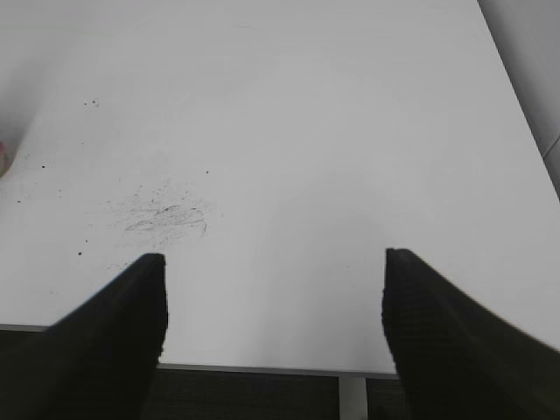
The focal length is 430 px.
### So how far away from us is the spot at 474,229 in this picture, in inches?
~15.8 in

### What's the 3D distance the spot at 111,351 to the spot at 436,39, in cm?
~58.7 cm

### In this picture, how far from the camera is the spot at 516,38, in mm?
~575 mm

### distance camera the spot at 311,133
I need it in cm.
~47.1 cm

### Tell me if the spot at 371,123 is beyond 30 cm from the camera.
Yep

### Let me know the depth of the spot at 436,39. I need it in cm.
~56.8 cm

